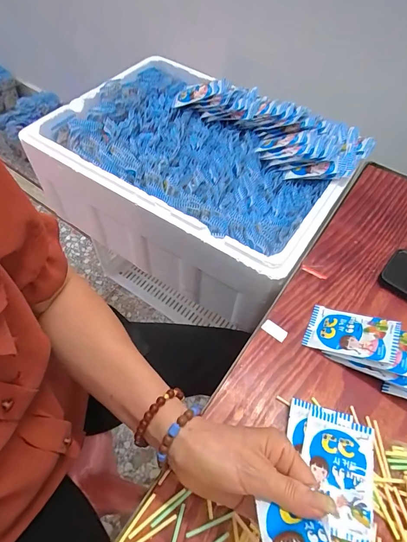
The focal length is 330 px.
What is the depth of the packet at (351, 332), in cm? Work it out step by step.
Opposite edges: (307, 326), (398, 346)
Actual size ≈ 11.8 cm
Size in pixels = √((398 − 307)² + (346 − 326)²) = 93 px
Distance from the camera = focal length × actual size ÷ size in pixels = 330 × 11.8 ÷ 93 = 41.9 cm
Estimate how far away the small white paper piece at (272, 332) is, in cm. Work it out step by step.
Opposite edges: (263, 323), (285, 338)
Actual size ≈ 3.5 cm
Size in pixels = √((285 − 263)² + (338 − 323)²) = 27 px
Distance from the camera = focal length × actual size ÷ size in pixels = 330 × 3.5 ÷ 27 = 42.8 cm
